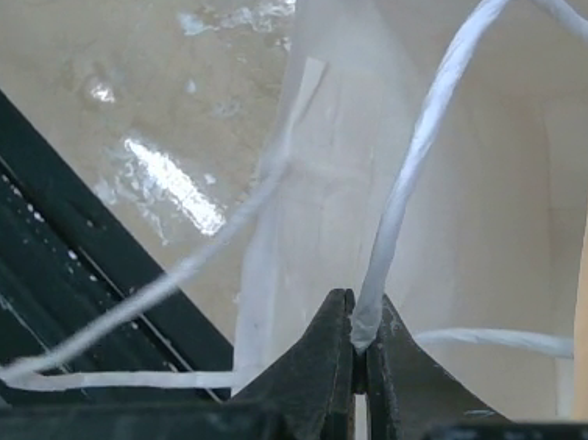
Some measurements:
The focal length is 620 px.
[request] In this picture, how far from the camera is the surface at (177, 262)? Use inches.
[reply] 18.2
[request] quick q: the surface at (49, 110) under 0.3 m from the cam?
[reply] no
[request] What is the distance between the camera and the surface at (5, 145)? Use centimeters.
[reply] 49.8
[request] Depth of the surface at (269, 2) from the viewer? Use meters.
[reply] 0.457
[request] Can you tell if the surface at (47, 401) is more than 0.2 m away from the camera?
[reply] yes
